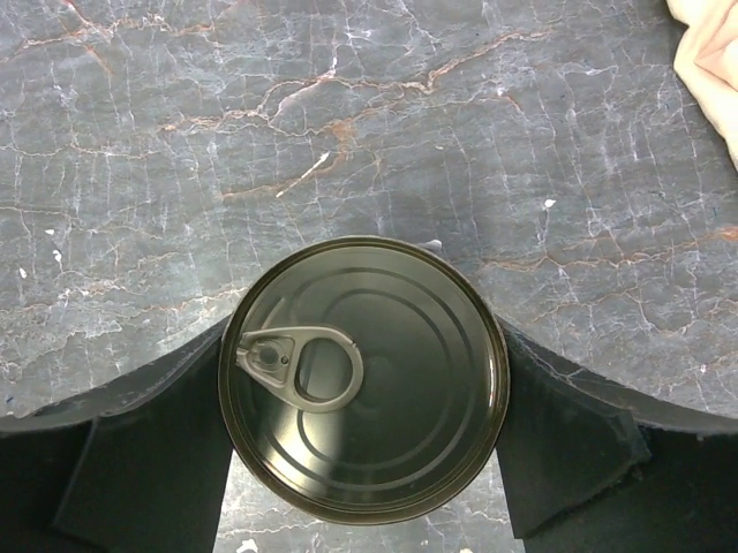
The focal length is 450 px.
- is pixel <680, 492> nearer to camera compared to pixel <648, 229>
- yes
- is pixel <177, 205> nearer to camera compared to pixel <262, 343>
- no
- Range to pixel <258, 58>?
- 0.221 m
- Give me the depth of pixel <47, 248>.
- 0.231 m
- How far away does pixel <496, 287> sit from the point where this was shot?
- 0.217 m
